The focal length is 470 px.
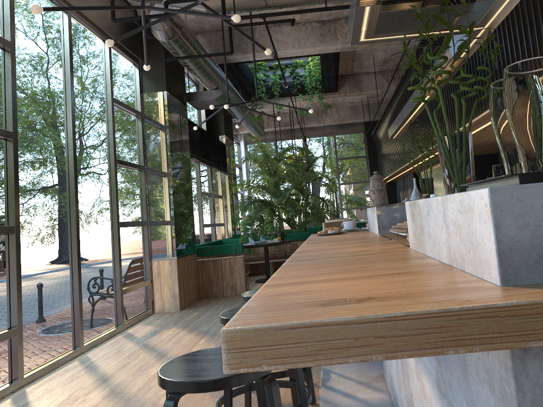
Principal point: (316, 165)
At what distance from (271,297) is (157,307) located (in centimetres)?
666

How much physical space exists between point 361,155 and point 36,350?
39.0 feet

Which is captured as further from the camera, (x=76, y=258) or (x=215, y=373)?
(x=76, y=258)

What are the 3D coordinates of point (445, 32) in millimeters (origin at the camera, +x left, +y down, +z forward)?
(-853, -889, 3125)

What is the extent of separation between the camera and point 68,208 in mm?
4953

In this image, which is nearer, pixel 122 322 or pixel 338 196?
pixel 122 322

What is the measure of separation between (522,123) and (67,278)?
5.11m

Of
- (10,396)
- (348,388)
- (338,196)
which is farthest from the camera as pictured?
(338,196)

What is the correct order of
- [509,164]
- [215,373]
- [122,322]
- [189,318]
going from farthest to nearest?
[189,318] → [122,322] → [215,373] → [509,164]

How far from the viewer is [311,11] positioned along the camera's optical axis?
16.0 ft

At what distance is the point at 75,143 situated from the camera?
511 centimetres

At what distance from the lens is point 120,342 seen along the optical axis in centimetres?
521

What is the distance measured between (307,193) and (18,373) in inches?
325

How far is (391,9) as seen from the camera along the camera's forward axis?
202 inches

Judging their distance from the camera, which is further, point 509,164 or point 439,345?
point 509,164

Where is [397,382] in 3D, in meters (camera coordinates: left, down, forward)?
(-0.39, 1.05, 2.27)

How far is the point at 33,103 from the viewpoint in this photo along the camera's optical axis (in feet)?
14.9

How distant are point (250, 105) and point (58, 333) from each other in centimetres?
754

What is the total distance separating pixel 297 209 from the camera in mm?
10944

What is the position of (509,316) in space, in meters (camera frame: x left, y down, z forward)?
(-0.24, 0.19, 0.59)

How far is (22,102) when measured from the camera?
4.36 meters

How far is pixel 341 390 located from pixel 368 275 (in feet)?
6.93

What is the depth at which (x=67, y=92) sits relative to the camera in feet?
16.8
